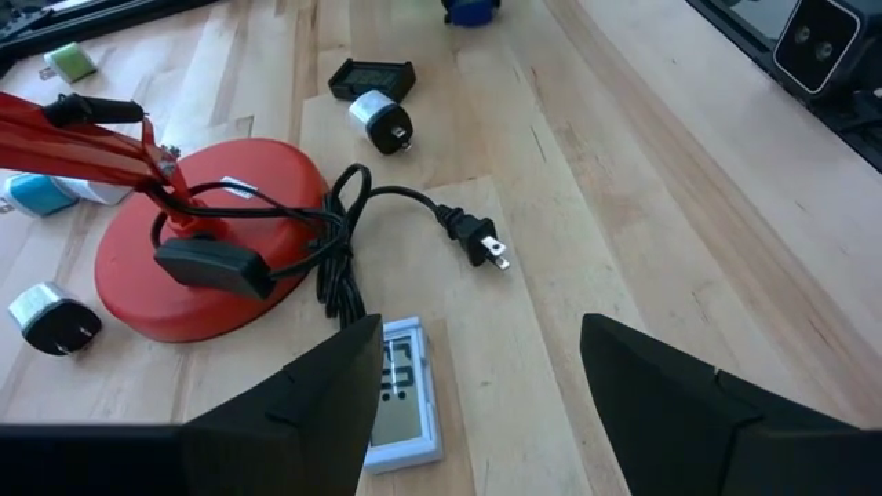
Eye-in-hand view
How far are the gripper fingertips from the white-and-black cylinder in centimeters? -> 21.5
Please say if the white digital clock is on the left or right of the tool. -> left
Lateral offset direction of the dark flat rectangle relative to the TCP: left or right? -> left
